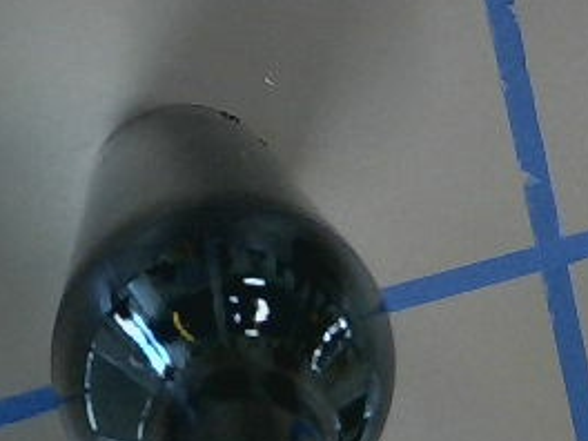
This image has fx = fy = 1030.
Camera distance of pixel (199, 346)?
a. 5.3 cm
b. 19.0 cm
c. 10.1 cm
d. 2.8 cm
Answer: b.
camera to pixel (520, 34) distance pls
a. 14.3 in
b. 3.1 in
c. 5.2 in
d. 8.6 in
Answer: a.
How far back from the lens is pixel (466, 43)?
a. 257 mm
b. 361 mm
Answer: b.
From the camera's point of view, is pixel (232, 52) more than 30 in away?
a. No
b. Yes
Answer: a.
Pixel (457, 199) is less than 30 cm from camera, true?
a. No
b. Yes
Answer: a.
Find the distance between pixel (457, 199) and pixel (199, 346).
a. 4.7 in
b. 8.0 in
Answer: b.
